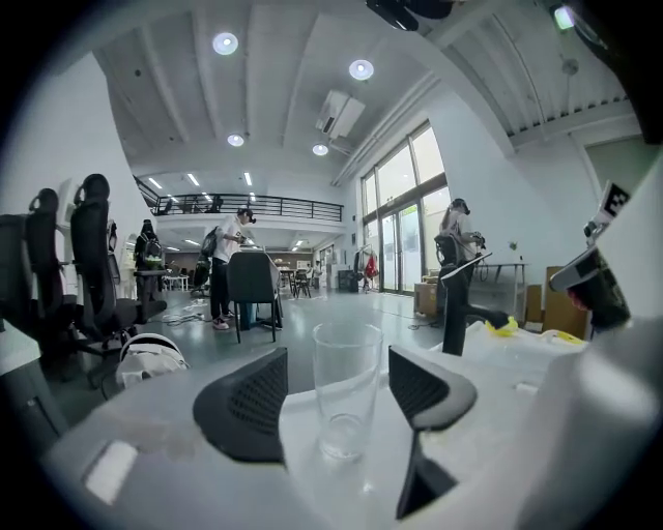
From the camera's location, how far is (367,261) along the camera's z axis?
461.6cm

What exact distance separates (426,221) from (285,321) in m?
3.49

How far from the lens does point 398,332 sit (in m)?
1.63

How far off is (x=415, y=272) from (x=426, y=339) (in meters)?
2.46

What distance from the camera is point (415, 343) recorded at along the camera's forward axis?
1346mm

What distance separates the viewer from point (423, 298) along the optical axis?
2.25 metres

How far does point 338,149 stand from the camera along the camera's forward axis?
4.61 m

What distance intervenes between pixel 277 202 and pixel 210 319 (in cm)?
495.5

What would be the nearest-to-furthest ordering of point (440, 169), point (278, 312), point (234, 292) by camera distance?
point (234, 292) < point (278, 312) < point (440, 169)

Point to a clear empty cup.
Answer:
[344, 386]

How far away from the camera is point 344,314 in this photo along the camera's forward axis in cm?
242.7

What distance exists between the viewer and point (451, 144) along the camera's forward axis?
2025 millimetres

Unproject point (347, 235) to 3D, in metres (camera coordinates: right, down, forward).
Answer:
(0.420, -1.406, 6.087)

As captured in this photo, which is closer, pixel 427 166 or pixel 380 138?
pixel 427 166

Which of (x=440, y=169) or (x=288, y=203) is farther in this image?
(x=288, y=203)

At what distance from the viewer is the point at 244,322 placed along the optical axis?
1.53 meters

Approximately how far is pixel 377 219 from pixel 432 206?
1.92 m

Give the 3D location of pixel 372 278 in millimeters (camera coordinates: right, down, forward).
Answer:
(1052, 242, 4565)
